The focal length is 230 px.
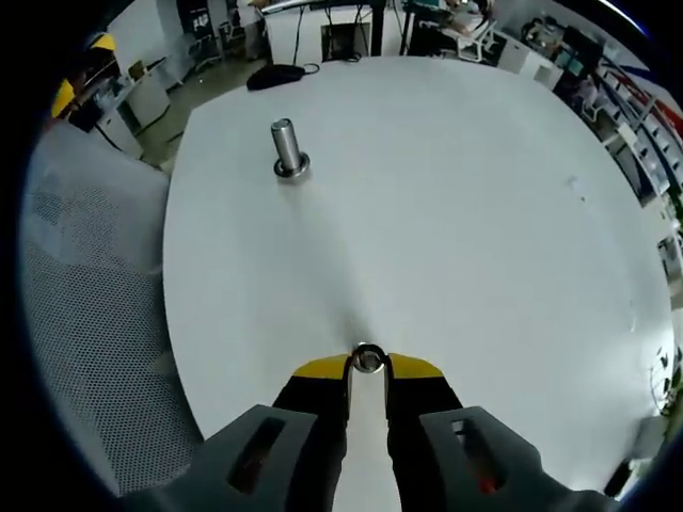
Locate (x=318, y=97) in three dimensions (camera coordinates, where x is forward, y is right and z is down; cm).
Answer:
(27.7, -6.1, -24.1)

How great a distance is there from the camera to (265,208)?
0.20 metres

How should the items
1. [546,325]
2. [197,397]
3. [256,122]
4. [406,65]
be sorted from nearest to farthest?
[197,397] < [546,325] < [256,122] < [406,65]

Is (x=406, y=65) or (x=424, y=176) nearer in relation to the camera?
(x=424, y=176)

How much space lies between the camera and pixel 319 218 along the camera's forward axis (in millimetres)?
195

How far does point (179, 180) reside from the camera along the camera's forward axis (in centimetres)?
22.0

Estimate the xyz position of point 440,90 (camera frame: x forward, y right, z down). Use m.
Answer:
(0.303, 0.146, -0.297)

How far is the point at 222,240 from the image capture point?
187 mm

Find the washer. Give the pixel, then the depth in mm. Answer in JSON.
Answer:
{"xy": [368, 358], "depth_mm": 119}

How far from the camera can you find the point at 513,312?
0.544 ft

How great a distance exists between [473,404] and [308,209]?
8.77 inches

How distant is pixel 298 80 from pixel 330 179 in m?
0.27

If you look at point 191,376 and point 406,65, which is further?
point 406,65

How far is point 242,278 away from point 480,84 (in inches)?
22.67

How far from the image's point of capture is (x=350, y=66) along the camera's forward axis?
1.087 ft

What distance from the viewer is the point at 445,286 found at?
17.4cm

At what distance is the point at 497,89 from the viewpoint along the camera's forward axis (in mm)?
346

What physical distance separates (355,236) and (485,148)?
0.22 m
